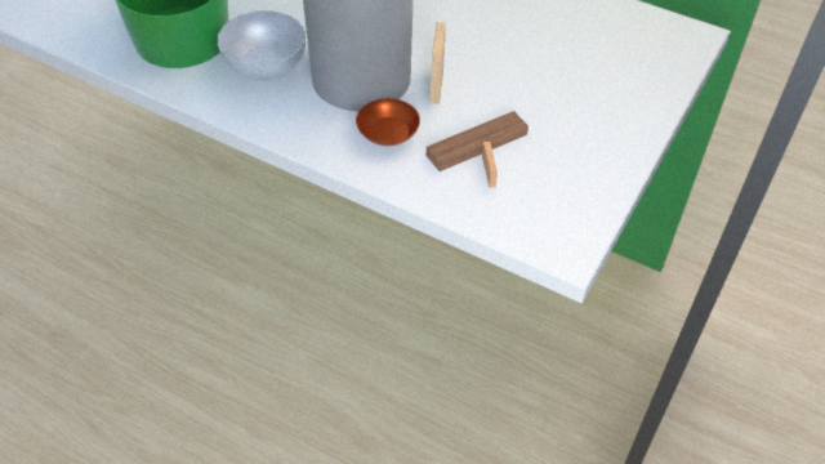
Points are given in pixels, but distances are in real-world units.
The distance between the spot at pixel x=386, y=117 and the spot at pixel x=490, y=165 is 165mm.
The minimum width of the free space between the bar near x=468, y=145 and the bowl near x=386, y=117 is 21mm.
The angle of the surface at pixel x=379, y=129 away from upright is 90 deg.
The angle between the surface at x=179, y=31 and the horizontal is 86 deg.
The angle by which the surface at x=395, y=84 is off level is 89 deg.
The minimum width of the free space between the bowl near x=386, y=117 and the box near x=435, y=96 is 39mm.
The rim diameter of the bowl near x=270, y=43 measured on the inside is 113mm.
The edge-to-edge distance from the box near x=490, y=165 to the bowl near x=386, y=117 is 83mm.
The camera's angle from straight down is 40 deg.
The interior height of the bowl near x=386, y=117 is 19mm.
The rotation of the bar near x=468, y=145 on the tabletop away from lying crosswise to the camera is 30 deg.
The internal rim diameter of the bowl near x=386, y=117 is 78mm.
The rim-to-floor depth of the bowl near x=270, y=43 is 43mm.
